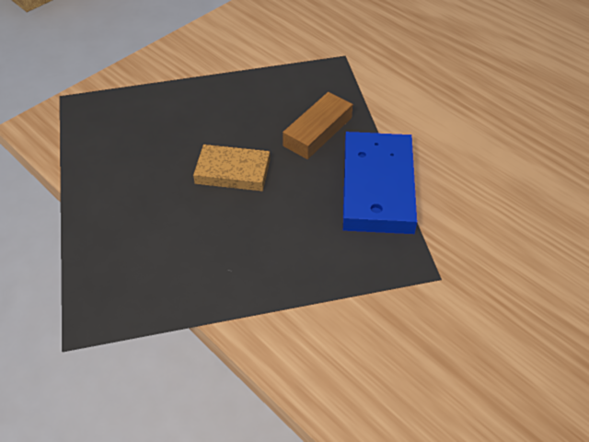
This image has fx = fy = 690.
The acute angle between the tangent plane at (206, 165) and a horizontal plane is 0 deg.
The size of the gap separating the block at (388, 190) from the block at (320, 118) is 0.8 inches.
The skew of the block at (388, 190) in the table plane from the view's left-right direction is 86 deg.
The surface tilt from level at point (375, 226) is 90 deg.
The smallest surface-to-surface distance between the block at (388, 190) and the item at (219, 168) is 3.4 inches.
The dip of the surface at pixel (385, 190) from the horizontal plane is 0 deg.
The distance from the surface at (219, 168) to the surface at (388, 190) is 7.6 inches.
